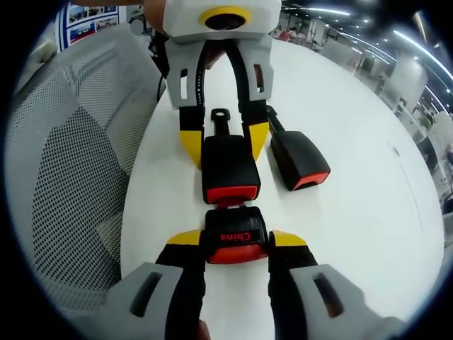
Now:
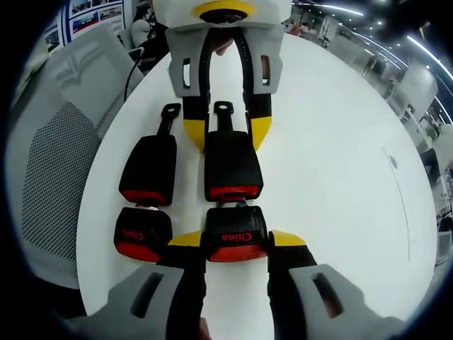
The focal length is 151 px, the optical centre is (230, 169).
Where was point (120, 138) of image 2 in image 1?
[169, 141]
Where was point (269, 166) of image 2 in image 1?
hidden
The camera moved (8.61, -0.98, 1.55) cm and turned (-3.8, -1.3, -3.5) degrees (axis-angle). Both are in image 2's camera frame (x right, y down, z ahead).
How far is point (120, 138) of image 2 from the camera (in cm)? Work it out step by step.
In image 1: (169, 141)
Lens distortion: too large to triangulate
Depth by eye ≈ 17.6 cm
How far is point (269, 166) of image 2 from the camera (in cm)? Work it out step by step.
In image 1: hidden, so can't triangulate
Depth by eye ≈ 17.3 cm
